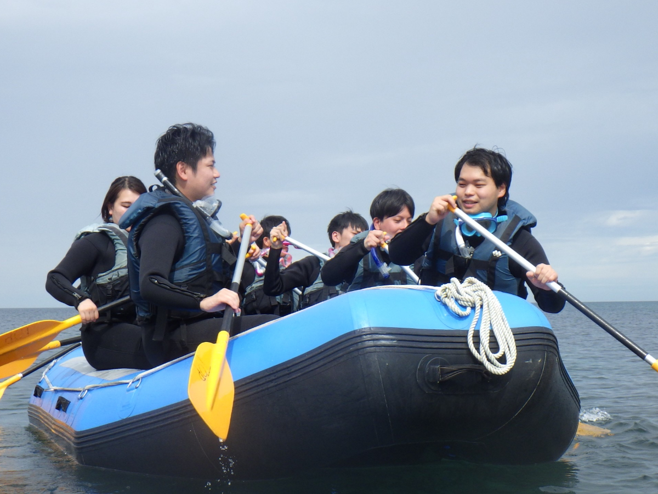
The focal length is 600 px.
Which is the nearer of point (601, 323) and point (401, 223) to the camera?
point (601, 323)

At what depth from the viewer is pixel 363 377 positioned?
8.41 ft

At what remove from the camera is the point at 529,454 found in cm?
297

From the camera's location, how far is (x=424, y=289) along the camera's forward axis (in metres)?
2.85

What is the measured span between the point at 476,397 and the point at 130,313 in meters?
2.36

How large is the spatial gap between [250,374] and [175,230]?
2.71 feet

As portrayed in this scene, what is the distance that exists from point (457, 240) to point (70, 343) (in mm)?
3374

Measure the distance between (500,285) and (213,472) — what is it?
1.81m

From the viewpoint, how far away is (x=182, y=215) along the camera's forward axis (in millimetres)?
3103

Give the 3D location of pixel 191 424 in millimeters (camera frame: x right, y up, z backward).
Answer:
(-675, -871, -2960)

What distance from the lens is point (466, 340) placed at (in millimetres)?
2614

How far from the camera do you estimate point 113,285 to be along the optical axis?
400 centimetres

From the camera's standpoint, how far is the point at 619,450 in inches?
162

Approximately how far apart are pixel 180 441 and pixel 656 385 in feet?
20.6

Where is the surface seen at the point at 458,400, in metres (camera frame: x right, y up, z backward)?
(0.56, -0.66, -2.63)

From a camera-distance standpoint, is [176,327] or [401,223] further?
[401,223]

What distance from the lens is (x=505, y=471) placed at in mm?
3275

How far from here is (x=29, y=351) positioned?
4656 mm

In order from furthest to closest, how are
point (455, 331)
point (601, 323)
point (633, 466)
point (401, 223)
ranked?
1. point (401, 223)
2. point (633, 466)
3. point (601, 323)
4. point (455, 331)

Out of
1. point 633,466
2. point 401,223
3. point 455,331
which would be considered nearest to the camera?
point 455,331

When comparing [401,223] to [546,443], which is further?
[401,223]

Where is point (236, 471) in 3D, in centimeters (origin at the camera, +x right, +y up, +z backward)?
(-46, -110, -295)

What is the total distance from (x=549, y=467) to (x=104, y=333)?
9.26ft
